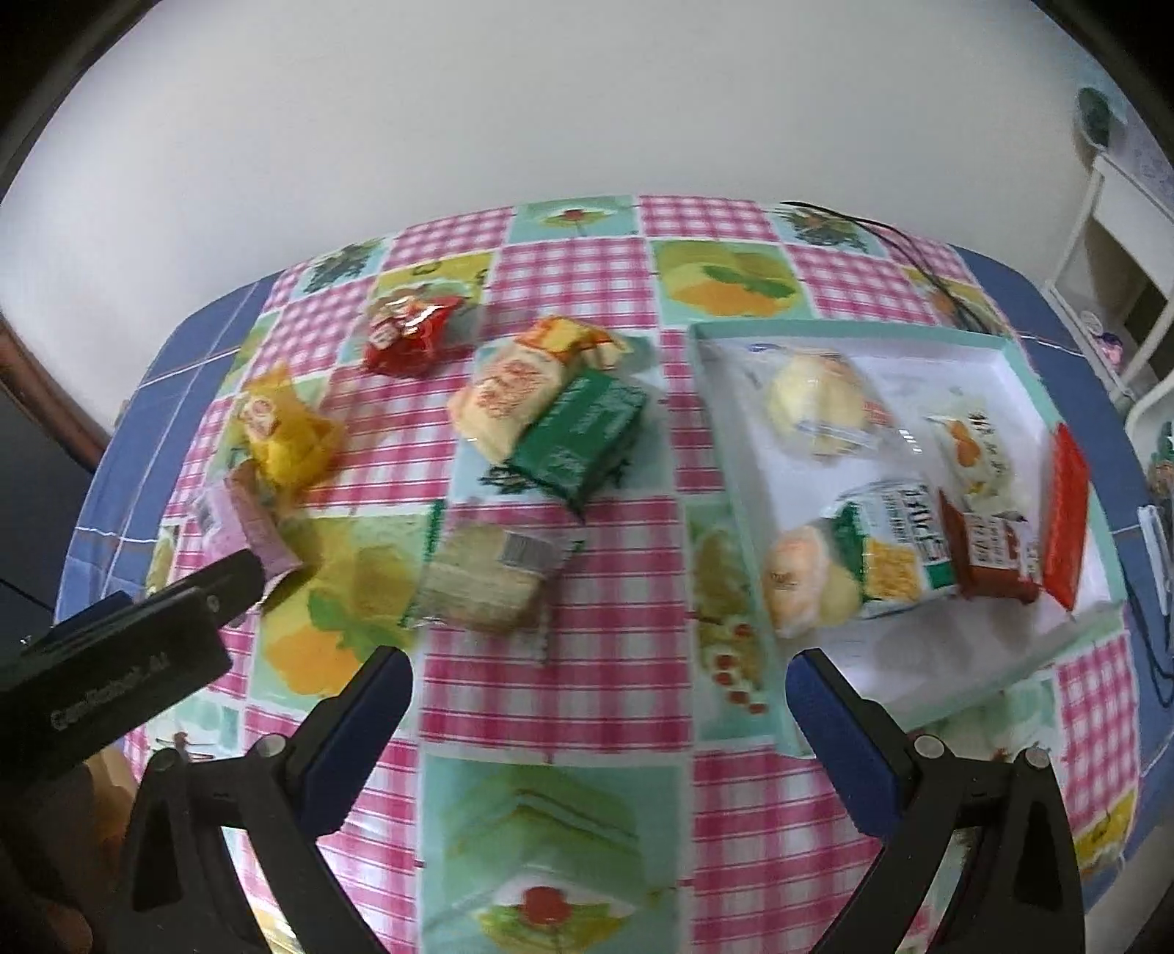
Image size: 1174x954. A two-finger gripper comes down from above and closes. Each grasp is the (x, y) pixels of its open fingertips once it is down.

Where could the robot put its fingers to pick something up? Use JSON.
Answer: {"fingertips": [[484, 668], [526, 509]]}

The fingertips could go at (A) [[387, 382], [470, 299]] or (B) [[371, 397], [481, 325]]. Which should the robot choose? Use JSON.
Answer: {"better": "B", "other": "finger_hits_object"}

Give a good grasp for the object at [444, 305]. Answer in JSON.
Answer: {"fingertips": [[366, 390], [481, 324]]}

